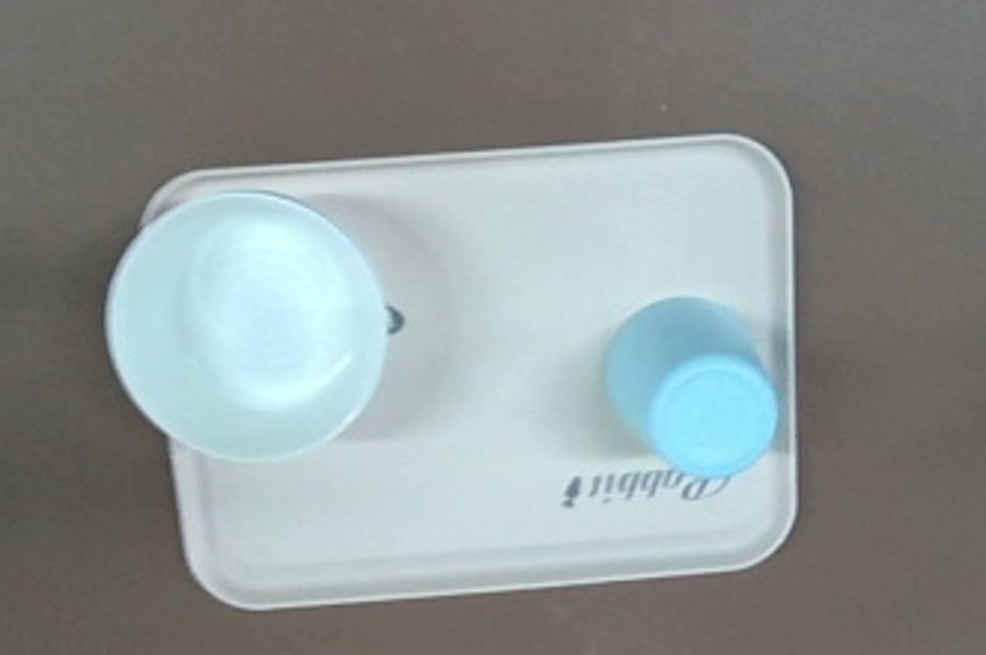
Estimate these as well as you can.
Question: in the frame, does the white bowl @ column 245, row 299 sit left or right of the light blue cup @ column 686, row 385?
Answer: left

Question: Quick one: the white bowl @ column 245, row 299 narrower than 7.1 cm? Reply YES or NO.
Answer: NO.

